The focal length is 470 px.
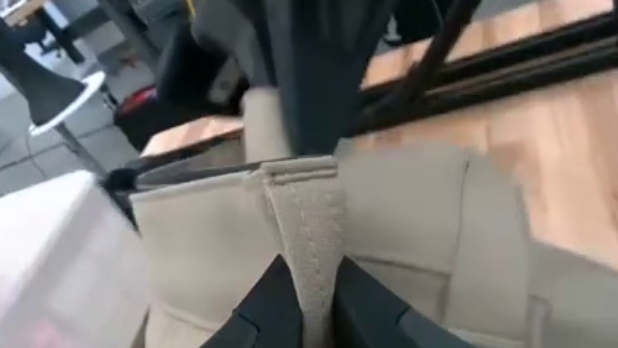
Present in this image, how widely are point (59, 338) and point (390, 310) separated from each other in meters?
0.27

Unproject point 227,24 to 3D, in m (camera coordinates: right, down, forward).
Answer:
(-0.032, -0.057, 0.180)

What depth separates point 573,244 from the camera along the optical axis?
0.37 m

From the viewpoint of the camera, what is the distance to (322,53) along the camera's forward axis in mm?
160

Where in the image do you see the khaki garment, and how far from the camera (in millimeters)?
[306, 256], 90 millimeters

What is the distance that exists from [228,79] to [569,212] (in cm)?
31.0

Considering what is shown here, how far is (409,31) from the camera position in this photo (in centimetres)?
101.6

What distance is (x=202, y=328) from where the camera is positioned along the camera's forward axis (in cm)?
11.7

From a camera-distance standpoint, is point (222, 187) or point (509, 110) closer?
point (222, 187)

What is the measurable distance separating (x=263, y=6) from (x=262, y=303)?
120mm

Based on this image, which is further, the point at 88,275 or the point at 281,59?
the point at 88,275

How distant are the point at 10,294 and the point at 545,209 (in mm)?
401

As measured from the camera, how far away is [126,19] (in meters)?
2.72

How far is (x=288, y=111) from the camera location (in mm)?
154

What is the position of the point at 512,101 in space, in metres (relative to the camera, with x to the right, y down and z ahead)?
(0.214, -0.076, 0.528)

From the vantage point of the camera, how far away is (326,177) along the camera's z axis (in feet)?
0.32

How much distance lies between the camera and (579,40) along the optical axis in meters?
0.52

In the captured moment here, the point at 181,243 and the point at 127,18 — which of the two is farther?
the point at 127,18
